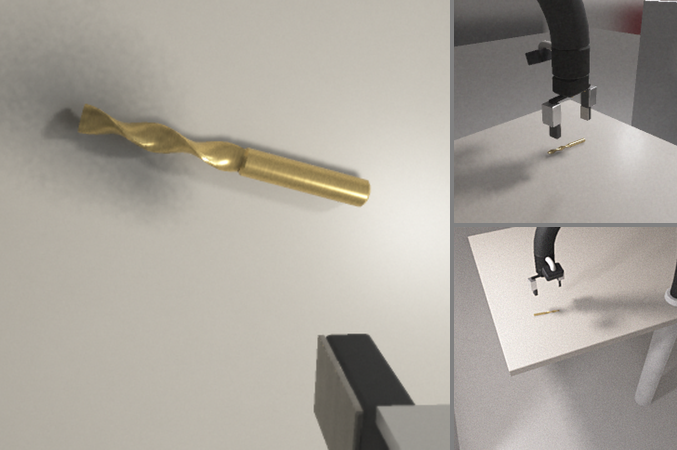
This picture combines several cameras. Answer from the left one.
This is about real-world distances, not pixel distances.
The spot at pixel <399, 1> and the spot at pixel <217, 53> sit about 2 inches from each other.
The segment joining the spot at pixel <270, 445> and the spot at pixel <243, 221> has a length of 3 inches.
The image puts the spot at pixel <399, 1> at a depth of 7 inches.
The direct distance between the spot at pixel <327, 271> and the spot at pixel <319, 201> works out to 1 inch.
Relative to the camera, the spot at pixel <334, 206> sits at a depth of 7 inches.
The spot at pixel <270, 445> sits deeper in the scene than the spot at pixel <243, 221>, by 1 inch.
